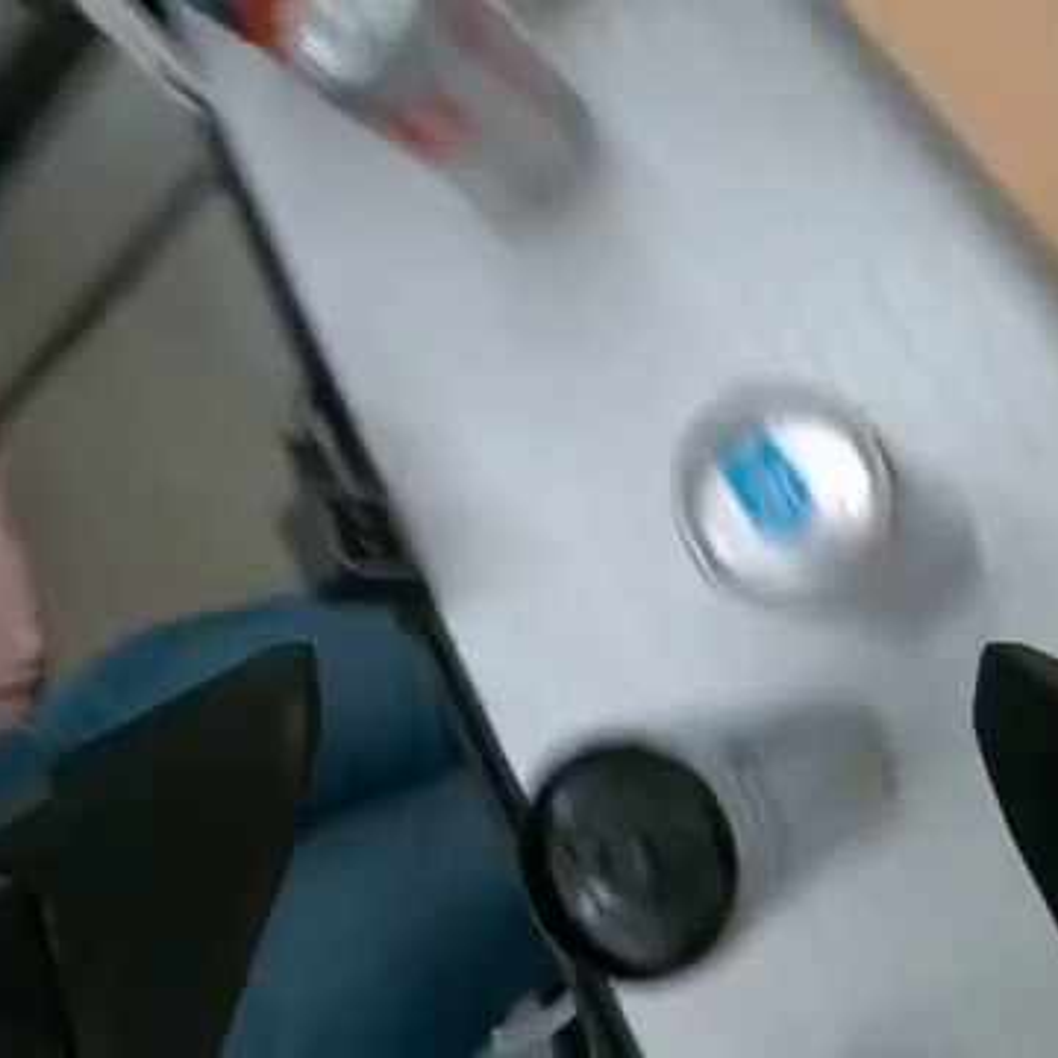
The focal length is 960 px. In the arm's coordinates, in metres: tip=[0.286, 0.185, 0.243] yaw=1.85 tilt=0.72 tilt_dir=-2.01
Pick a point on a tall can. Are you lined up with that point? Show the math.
Tall can: pixel (430, 69)
Spot straight below the gripper: (1020, 640)
Offset right in the image ≈ -0.165 m
Offset up in the image ≈ 0.199 m
Image right, in the arm's axes = (cos(yaw), sin(yaw)) = (cos(1.85), sin(1.85)) = (-0.276, 0.961)
Image up, in the arm's axes = (-sin(yaw), cos(yaw)) = (-0.961, -0.276)
Move = offset right × image right + offset up × image up = -0.165 × (-0.276, 0.961) + 0.199 × (-0.961, -0.276) = (-0.146, -0.213) m
New position = tip + move = (0.286, 0.185) + (-0.146, -0.213) = (0.140, -0.028) m
Length of the move = √((-0.146)² + (-0.213)²) = 0.258 m
Lined up (within 0.02 m)? 0.258 ≥ 0.02, so no
